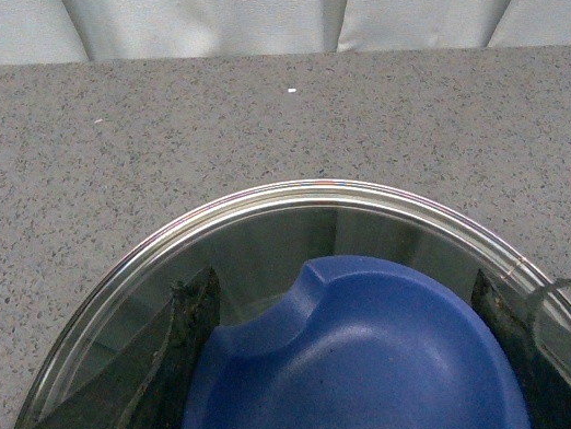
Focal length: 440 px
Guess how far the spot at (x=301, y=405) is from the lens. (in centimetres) 8.2 centimeters.
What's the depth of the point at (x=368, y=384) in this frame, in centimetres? 8.3 centimeters.
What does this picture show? A close view of a smooth blue object between dark gripper fingers, in front of a round item with a shiny metal rim that sits on a flat surface.
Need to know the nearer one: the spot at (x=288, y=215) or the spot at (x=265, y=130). The spot at (x=288, y=215).
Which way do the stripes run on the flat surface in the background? The surface has no stripes; it is covered in small speckles.
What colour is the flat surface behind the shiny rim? It is grey.
